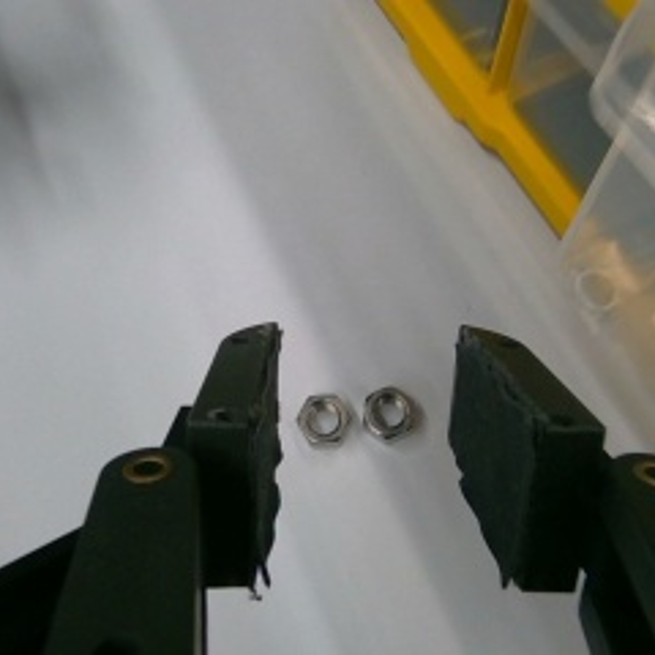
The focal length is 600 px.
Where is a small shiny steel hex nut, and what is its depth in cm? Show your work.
Position in the image: (323, 402)
Edges: (298, 418), (347, 418)
Span in the image = 347 - 298 = 49 px
True span ≈ 2.1 cm
Distance = focal length × true span / span in the image = 600 × 2.1 / 49 = 25.7 cm
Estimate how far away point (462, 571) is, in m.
0.234
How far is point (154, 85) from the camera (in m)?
0.349
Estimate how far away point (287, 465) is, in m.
0.256
